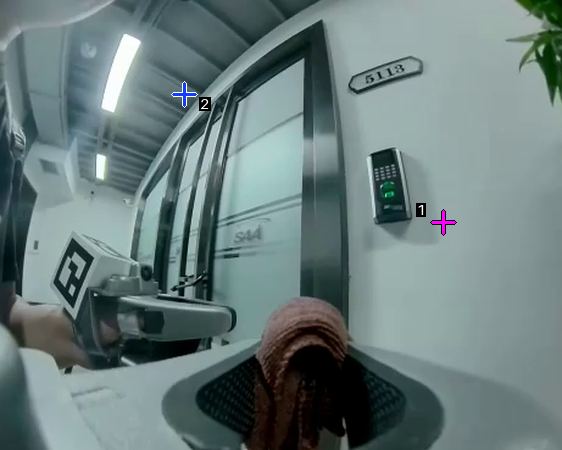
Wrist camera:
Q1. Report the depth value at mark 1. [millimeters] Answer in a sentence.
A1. It's about 312 mm away.

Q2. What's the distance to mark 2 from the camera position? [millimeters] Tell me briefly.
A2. Somewhere near 2156 mm.

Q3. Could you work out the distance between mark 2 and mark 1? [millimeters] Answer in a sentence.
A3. I'd say 3035 mm.

